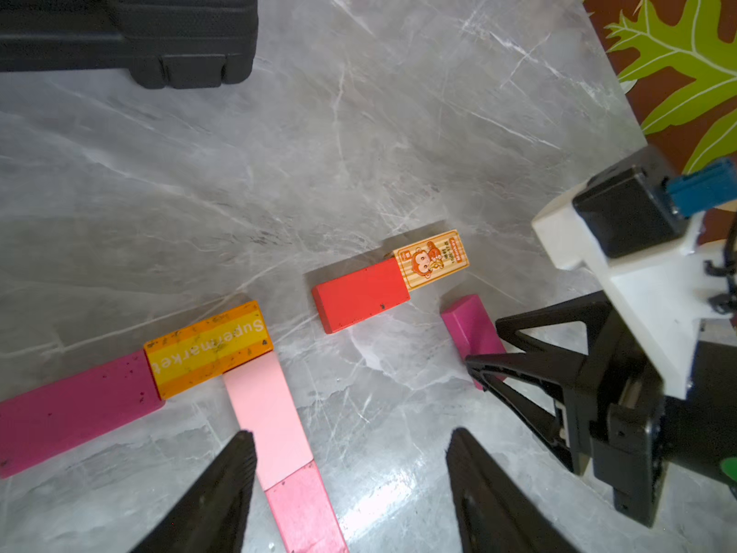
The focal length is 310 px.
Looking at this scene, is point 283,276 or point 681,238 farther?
point 283,276

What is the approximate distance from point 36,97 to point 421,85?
0.266 metres

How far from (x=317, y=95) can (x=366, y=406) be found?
212 mm

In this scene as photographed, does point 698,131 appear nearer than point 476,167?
No

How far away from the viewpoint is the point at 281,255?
0.197m

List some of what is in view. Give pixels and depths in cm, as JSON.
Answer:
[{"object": "orange-yellow block", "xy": [211, 347], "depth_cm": 15.8}, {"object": "magenta block", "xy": [69, 414], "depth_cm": 13.0}, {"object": "red block", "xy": [361, 294], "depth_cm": 19.9}, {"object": "wooden monkey block", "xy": [433, 258], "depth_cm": 22.7}]

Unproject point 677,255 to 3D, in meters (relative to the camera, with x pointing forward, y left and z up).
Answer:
(0.118, -0.111, 0.007)

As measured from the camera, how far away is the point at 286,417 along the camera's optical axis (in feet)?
0.549

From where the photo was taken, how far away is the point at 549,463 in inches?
10.00

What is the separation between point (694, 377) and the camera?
0.479ft

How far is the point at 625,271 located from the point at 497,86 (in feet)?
0.858

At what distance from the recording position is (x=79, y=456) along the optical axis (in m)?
0.140

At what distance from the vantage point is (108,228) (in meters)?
0.161

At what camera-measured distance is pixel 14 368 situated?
136mm

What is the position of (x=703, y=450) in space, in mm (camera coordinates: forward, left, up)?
(140, -140, -69)

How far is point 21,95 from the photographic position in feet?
0.509

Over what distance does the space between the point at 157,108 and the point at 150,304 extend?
0.372ft
